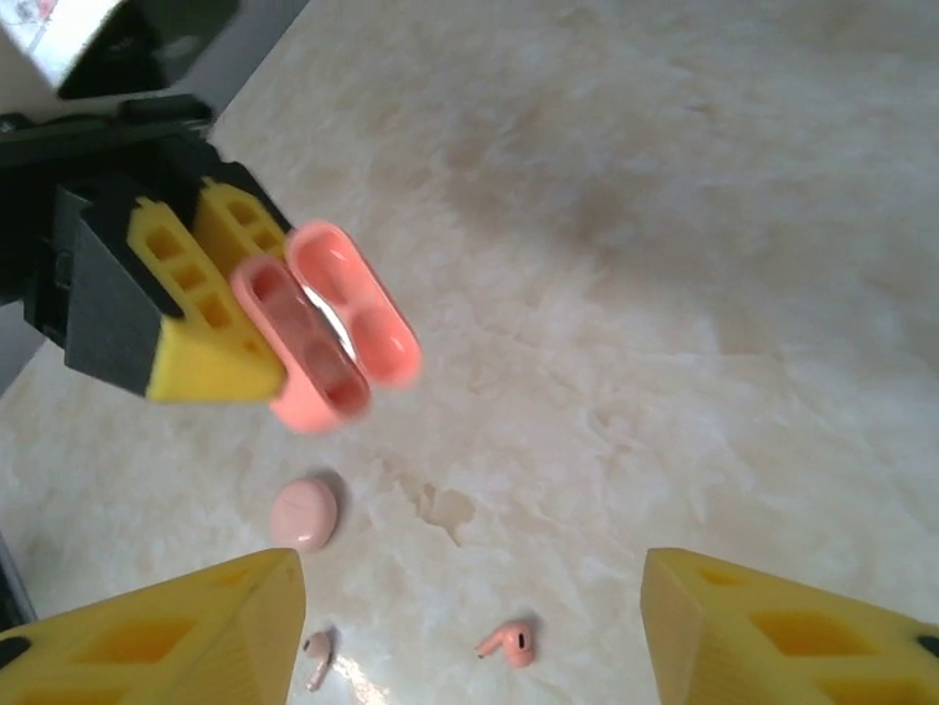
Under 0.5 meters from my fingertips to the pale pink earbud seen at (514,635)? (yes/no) Yes.
